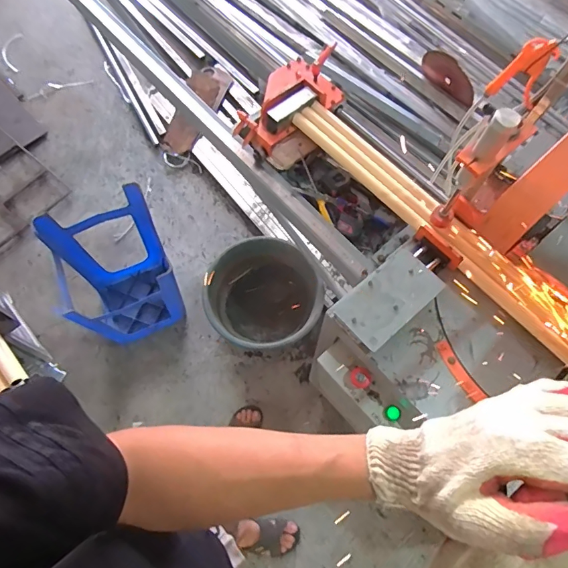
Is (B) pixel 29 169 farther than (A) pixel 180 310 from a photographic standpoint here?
Yes

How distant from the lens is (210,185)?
1.86 meters

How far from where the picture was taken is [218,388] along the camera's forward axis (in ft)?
5.23

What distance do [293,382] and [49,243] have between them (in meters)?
0.94

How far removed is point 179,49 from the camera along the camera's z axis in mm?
2148

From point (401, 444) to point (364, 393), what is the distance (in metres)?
0.58

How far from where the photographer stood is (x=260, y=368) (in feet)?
5.20

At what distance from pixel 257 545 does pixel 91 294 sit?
1.07 m

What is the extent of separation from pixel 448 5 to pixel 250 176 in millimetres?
1787

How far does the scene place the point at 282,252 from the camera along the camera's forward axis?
157.4 centimetres

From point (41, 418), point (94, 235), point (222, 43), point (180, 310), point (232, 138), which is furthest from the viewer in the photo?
point (222, 43)

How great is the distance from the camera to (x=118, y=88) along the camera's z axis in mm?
2144

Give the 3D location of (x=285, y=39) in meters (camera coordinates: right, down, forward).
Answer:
(0.009, -1.246, 2.220)

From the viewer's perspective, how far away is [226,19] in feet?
6.99

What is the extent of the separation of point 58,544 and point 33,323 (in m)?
1.55

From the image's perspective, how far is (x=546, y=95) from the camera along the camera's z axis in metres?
0.80

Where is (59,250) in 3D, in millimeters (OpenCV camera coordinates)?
(-728, -108, 1414)

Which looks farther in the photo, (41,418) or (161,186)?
(161,186)

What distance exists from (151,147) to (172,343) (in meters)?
0.92

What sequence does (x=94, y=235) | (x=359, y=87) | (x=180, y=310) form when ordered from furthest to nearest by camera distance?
(x=359, y=87), (x=94, y=235), (x=180, y=310)

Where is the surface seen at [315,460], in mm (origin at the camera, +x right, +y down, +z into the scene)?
(24, 135, 332)

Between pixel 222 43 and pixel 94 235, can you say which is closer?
pixel 94 235

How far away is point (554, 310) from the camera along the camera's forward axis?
2.661 ft
